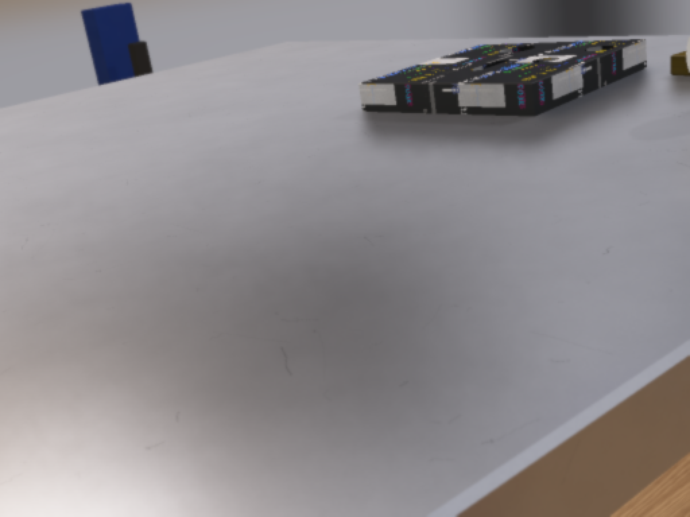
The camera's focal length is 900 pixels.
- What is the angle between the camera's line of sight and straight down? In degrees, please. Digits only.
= 71
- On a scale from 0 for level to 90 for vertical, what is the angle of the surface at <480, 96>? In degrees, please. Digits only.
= 90
